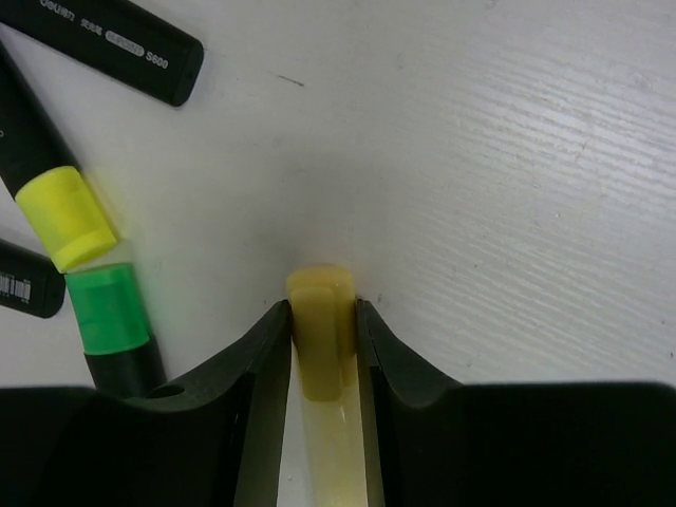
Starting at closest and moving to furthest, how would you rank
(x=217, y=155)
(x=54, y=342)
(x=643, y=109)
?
(x=643, y=109) < (x=217, y=155) < (x=54, y=342)

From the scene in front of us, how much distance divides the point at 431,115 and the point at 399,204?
3.0 centimetres

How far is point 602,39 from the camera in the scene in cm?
12.2

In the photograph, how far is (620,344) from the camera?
0.137 metres

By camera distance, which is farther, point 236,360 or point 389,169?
point 389,169

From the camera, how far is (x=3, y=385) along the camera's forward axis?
18.9cm

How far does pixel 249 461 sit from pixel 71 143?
0.478 ft

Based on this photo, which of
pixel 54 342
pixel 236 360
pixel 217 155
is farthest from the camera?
pixel 54 342

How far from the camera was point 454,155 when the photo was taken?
0.136 meters

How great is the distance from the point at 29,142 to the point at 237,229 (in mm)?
80

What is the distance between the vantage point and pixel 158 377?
0.165 metres

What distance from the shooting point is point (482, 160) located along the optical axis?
5.29 inches

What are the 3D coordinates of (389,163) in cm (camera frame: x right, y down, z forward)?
(1.6, -3.1, 14.0)

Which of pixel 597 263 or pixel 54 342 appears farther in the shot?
pixel 54 342

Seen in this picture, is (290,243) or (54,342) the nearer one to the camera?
(290,243)

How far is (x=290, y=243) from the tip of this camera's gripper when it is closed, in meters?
0.027

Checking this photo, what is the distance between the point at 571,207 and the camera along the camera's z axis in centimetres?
13.2

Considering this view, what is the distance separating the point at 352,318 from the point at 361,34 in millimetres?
92

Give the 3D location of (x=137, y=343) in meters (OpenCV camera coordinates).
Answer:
(-0.077, 0.033, 0.158)

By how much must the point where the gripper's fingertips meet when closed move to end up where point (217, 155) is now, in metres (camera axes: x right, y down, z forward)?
(-0.039, -0.055, 0.001)

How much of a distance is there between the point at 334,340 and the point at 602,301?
89 millimetres

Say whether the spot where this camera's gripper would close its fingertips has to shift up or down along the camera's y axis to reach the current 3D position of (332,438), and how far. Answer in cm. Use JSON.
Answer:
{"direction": "down", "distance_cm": 4.6}

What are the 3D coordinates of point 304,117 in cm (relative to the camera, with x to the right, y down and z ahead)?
(-1.2, -4.7, 14.2)

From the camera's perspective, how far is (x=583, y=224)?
13.2 centimetres

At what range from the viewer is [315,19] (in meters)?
0.135

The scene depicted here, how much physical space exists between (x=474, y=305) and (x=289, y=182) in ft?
0.253

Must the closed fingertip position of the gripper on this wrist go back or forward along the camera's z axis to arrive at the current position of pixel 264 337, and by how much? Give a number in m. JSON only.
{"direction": "back", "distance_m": 0.042}
